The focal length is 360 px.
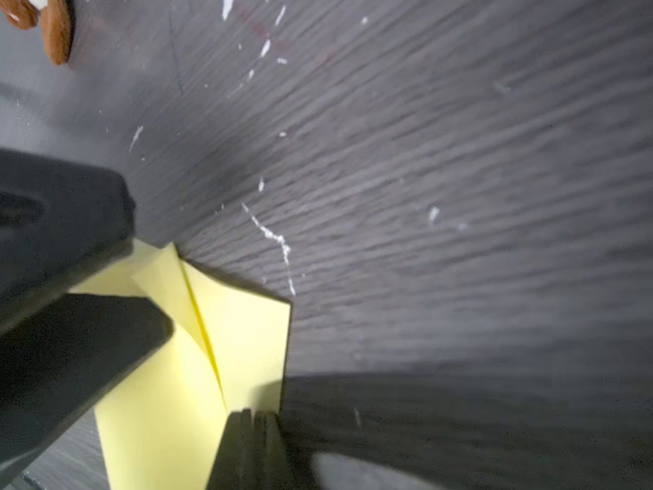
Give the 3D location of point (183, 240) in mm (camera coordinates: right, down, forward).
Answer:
(-53, -2, 123)

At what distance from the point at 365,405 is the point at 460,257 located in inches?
1.39

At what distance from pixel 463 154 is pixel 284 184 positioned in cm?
4.4

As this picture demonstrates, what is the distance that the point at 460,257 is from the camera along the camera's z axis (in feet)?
0.23

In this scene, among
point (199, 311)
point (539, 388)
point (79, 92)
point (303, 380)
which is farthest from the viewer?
point (79, 92)

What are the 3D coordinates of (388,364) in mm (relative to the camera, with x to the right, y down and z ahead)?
(12, 23, 78)

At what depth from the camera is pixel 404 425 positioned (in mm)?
76

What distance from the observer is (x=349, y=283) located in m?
0.08

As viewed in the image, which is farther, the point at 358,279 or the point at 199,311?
the point at 199,311

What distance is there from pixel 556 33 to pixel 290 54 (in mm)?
59

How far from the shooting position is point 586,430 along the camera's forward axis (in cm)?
6.0

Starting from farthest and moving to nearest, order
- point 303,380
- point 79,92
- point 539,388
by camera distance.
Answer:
point 79,92
point 303,380
point 539,388

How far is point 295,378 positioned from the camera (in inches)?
3.61

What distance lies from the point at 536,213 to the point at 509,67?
0.02 meters

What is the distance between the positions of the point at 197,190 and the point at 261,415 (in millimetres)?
70

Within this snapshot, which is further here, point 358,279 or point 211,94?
point 211,94

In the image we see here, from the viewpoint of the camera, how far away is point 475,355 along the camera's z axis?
68 millimetres

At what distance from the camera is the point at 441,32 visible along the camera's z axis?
72mm

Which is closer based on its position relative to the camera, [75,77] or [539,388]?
[539,388]

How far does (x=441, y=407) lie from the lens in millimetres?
72

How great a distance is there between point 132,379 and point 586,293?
125mm

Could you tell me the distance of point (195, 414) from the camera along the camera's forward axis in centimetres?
10.8

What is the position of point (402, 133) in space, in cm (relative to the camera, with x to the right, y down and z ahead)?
(1.5, -2.2, 7.6)
